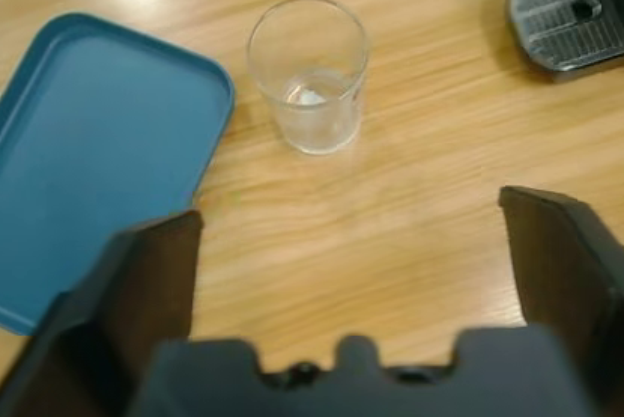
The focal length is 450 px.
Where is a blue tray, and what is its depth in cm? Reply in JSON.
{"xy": [98, 140], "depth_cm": 34.6}
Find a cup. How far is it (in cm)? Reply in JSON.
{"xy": [308, 48], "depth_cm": 33.4}
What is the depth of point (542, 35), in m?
0.324
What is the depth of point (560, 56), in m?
0.322
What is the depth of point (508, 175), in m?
0.335
